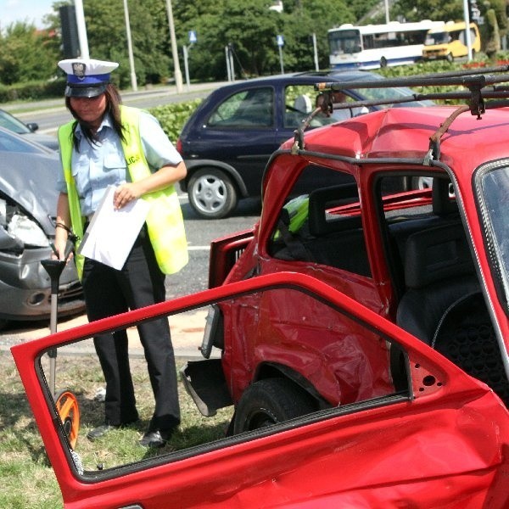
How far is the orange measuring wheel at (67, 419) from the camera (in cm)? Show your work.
Opposite edges: (59, 392), (76, 443)
Real span ≈ 22.9 cm
Span in pixels = √((76 - 59)² + (443 - 392)²) = 54 px
Focal length ≈ 1020 px
Depth = focal length × real span / span in pixels = 1020 × 22.9 / 54 = 432.6 cm
